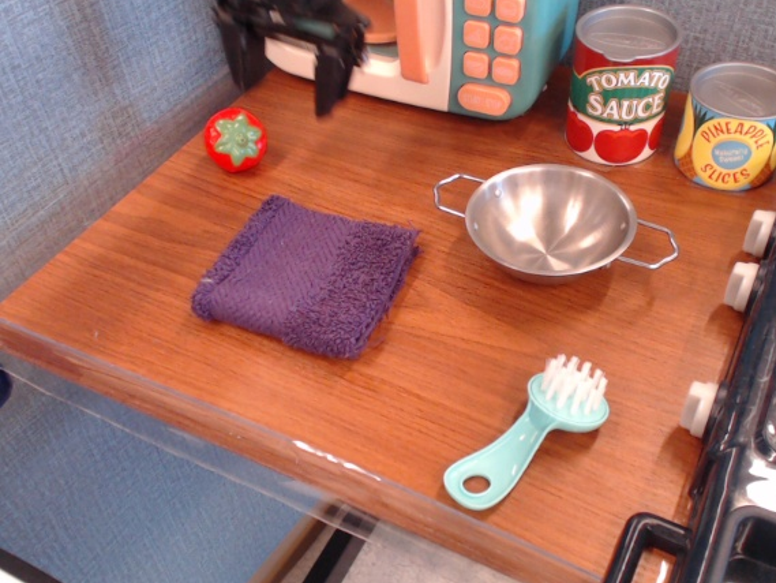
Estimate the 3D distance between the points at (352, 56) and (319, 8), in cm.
3.2
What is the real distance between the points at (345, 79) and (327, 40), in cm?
2.9
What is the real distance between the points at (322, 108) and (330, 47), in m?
0.040
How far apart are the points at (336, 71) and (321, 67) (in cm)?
0.9
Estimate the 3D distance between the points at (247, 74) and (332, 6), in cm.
7.4
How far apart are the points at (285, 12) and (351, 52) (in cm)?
4.2
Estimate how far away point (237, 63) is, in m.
0.500
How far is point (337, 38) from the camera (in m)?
0.470
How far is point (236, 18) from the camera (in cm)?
48.5
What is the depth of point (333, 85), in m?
0.482
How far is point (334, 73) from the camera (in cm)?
47.6
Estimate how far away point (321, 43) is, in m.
0.479
